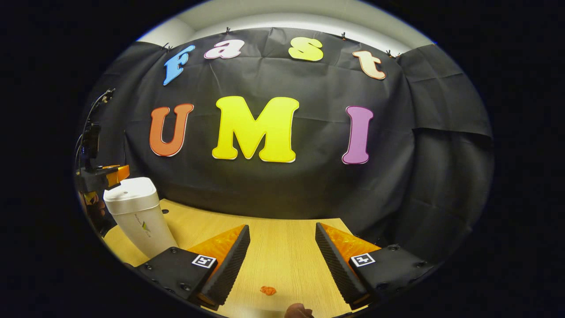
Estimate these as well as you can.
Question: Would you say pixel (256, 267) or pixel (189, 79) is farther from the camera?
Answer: pixel (189, 79)

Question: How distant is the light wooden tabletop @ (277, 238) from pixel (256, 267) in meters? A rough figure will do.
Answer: 0.19 m

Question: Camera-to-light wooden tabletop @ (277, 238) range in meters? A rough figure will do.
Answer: 0.52 m

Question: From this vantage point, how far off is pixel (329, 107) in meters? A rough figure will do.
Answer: 0.56 m

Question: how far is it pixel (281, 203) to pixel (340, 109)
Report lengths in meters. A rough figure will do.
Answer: 0.57 m

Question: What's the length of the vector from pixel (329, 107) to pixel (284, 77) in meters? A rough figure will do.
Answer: 0.26 m

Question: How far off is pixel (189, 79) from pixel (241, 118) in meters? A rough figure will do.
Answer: 0.46 m

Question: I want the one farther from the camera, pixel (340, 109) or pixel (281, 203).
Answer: pixel (281, 203)

